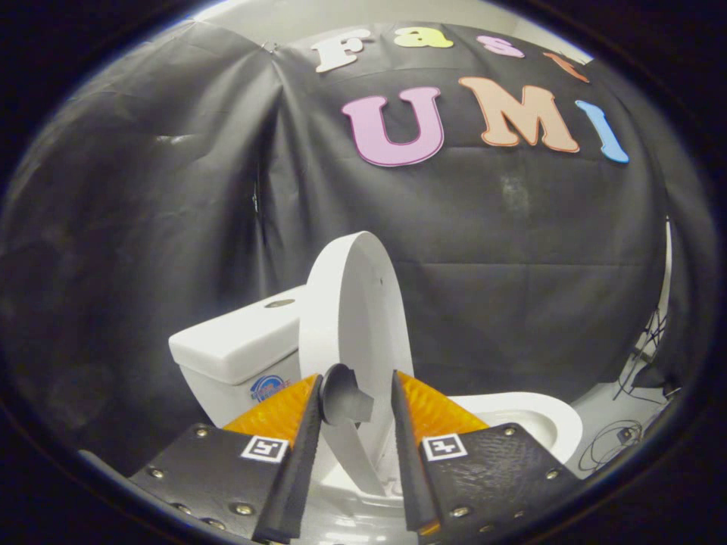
> Estimate the camera's range to the spot at [473, 237].
about 0.666 metres
> Estimate the true distance between the black cloth wall at [175, 189] and the spot at [556, 309]. Write "n/a" for anything that's not in the picture.
about 1.140 metres
> How far is the spot at [550, 157] from me, looking through this camera?
about 0.516 metres
> Where in the image do you see the tank, and how far from the camera (in meters)? Write "n/a" for anything that's not in the picture.
[235, 344], 0.185 metres
